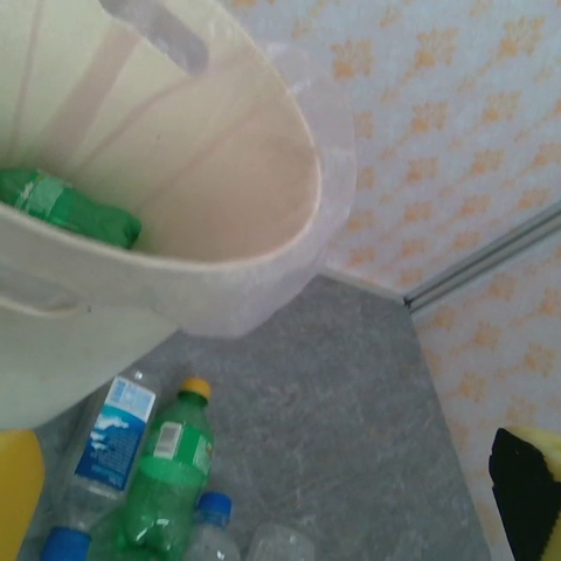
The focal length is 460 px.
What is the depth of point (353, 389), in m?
0.670
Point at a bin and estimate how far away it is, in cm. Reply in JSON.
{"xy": [147, 102], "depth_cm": 36.9}
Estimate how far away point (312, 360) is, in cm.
64.9
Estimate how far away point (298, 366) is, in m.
0.626
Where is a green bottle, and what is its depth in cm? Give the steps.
Location: (173, 468)
Edge pixels: (139, 459), (207, 480)
Apparent size = √((207 - 139)² + (480 - 459)²) = 71 px
True size ≈ 6.1 cm
Depth = focal length · true size / apparent size = 460 · 6.1 / 71 = 39.5 cm
